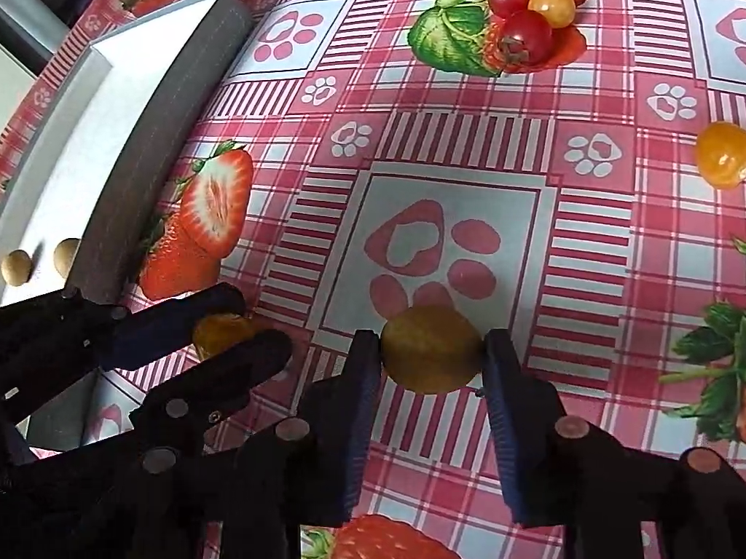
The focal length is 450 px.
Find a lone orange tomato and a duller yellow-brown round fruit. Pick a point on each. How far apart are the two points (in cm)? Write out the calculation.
Lone orange tomato: at (725, 156), depth ≈ 11.4 cm
Duller yellow-brown round fruit: at (431, 349), depth ≈ 11.1 cm
Difference in the image plane ≈ 10.5 cm
Depth difference = 11.4 − 11.1 = 0.3 cm
Straight-line distance = √(difference in the image plane² + depth difference²) = √(10.5² + 0.3²) = 10.5 cm
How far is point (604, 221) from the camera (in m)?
0.14
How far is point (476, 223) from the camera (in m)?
0.15
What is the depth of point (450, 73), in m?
0.18
